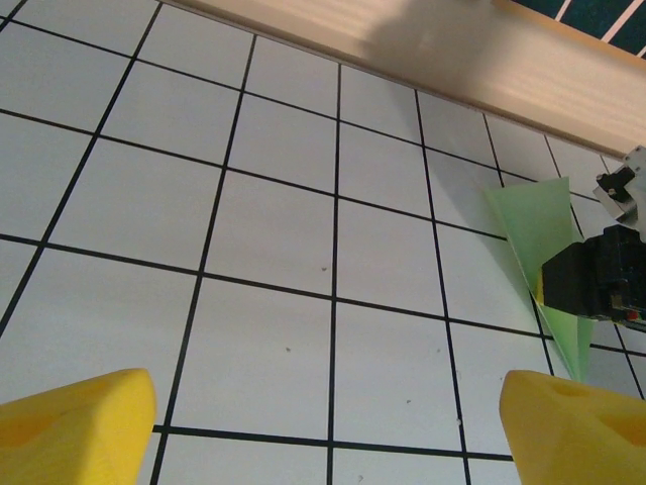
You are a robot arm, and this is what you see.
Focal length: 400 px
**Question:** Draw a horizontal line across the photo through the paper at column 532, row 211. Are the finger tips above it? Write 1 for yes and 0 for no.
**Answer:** 0

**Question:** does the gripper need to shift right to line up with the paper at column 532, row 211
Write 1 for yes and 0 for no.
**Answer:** 1

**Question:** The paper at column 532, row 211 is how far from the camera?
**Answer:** roughly 41.9 cm

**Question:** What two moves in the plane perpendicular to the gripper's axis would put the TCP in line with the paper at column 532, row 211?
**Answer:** right by 22.0 cm, down by 8.3 cm

